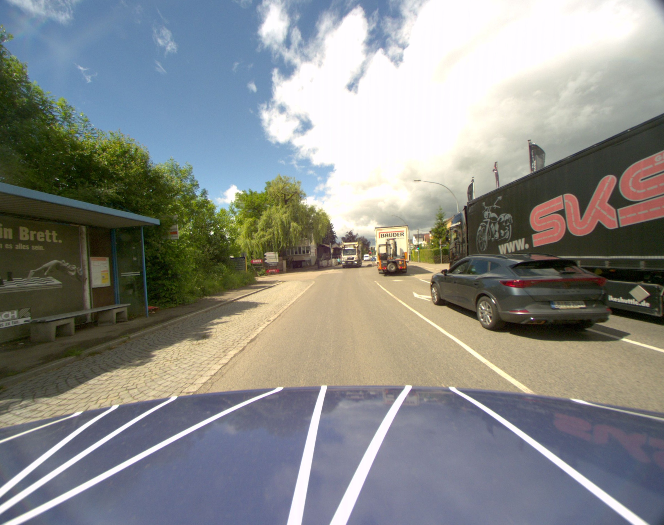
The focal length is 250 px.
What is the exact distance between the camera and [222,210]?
18.6 m

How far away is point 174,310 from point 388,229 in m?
15.5

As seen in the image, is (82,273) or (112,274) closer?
(82,273)

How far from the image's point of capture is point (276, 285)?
17.3 meters

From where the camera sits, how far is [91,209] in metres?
6.00

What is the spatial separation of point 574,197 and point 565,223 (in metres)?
0.69

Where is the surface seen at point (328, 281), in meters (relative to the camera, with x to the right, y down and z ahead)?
(-0.29, 1.37, 18.58)

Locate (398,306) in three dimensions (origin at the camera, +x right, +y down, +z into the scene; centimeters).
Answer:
(218, 146, 831)

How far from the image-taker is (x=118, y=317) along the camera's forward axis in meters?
6.52

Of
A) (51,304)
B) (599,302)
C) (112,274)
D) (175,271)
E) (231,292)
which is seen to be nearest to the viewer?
(599,302)

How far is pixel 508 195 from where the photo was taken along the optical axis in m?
9.25

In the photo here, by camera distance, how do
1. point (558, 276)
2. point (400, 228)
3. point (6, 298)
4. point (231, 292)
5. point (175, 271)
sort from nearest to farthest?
point (558, 276)
point (6, 298)
point (175, 271)
point (231, 292)
point (400, 228)

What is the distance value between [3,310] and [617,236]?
1284 cm

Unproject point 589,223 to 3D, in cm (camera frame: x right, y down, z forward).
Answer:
(624, -94, 627)

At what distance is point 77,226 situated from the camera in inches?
231

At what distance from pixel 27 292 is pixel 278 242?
29.7 meters

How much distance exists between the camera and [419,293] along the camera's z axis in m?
10.8

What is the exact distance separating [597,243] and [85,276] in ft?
42.1

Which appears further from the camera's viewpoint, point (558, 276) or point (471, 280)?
point (471, 280)

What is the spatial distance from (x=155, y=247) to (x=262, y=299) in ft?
15.3

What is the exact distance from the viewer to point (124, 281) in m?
7.36

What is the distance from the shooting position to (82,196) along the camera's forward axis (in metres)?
5.28

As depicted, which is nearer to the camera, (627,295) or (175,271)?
(627,295)
